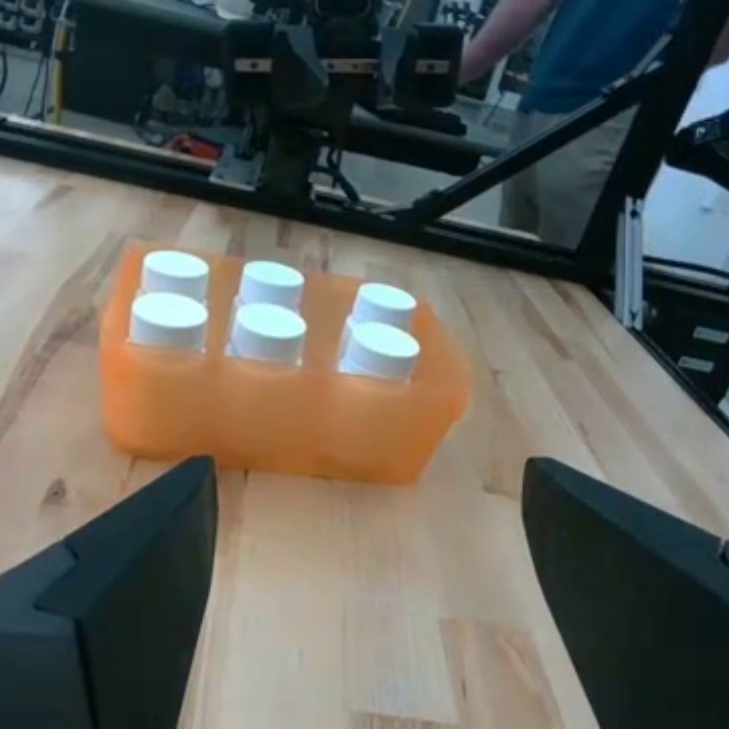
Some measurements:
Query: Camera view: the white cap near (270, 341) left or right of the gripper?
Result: Pretty sure it's left.
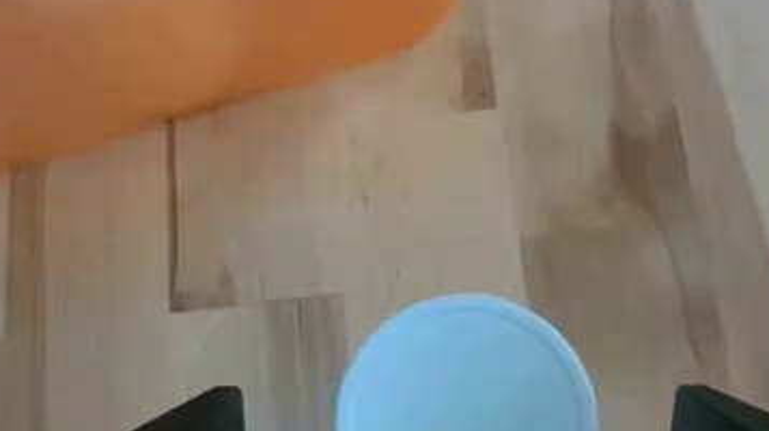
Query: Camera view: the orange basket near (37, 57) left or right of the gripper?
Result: Pretty sure it's left.
